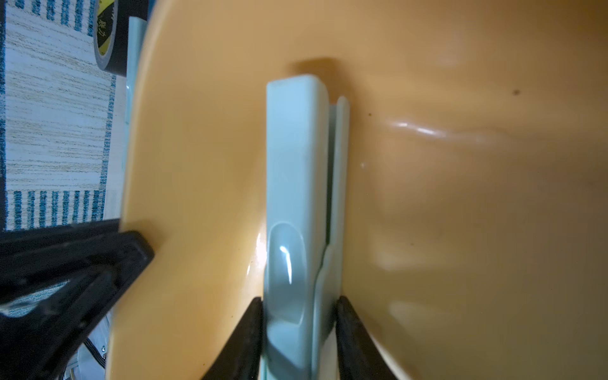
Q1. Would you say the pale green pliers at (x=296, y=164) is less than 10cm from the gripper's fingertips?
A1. yes

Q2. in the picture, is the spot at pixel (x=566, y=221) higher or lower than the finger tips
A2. higher

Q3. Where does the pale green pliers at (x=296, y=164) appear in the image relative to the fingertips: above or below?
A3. above

